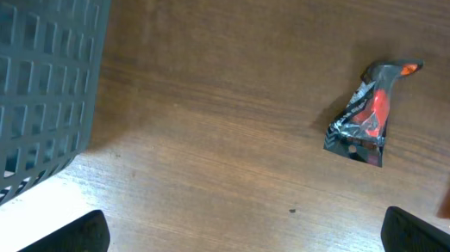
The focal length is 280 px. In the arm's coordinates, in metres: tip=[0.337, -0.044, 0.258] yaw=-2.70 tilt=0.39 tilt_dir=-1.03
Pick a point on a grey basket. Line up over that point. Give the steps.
Grey basket: pixel (40, 8)
Spot straight below the gripper: (255, 138)
Gap right in the picture ≈ -0.174 m
Gap up in the picture ≈ 0.120 m
Picture right, in the arm's axes = (cos(yaw), sin(yaw)) = (cos(-2.70), sin(-2.70)) = (-0.904, -0.427)
Picture up, in the arm's axes = (-sin(yaw), cos(yaw)) = (0.427, -0.904)
Move = gap right · picture right + gap up · picture up = -0.174 · (-0.904, -0.427) + 0.120 · (0.427, -0.904) = (0.209, -0.034) m
Target = tip + move = (0.337, -0.044) + (0.209, -0.034) = (0.546, -0.078) m
Distance to move = √(0.209² + (-0.034)²) = 0.212 m
Already lined up (within 0.02 m)? 0.212 ≥ 0.02, so no
